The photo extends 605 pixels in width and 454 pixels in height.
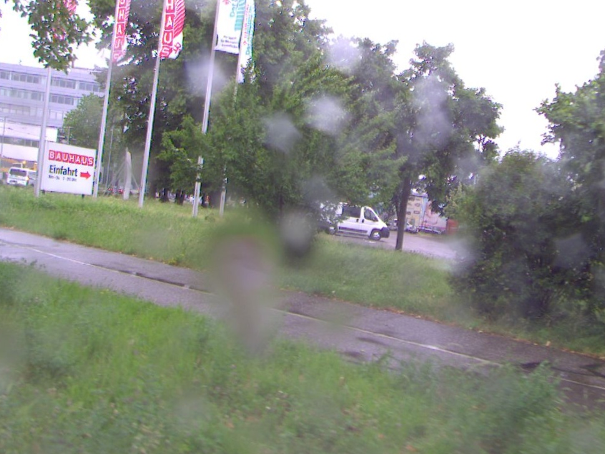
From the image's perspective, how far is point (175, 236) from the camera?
17.9 m

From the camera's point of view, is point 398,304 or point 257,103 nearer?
point 398,304

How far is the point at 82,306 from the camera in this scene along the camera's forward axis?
7473 mm

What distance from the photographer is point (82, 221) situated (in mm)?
18755

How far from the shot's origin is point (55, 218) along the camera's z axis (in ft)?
62.9

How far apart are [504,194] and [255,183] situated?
224 inches

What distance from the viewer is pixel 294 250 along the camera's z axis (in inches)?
560

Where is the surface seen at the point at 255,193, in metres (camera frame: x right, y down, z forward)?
(-1.03, -0.72, 13.91)

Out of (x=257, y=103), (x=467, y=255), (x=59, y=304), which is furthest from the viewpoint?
(x=257, y=103)

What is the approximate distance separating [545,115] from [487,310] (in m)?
3.34

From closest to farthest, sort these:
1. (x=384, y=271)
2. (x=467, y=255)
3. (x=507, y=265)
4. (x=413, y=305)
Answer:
(x=507, y=265)
(x=413, y=305)
(x=467, y=255)
(x=384, y=271)

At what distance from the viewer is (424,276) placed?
44.5ft

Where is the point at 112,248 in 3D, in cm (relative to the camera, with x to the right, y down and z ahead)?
(-433, 47, 1479)

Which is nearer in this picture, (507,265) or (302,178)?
(507,265)

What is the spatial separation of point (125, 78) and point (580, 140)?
47429 mm

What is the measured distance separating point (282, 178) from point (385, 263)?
3834 millimetres

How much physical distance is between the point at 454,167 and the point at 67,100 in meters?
13.7

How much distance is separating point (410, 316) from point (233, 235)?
10027 millimetres

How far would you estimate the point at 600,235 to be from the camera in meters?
9.77

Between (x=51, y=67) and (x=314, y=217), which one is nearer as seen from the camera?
(x=51, y=67)

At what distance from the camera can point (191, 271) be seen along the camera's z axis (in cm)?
1281

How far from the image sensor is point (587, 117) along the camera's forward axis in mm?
9197

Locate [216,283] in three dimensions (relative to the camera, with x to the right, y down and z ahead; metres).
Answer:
(-1.52, 0.99, 11.29)
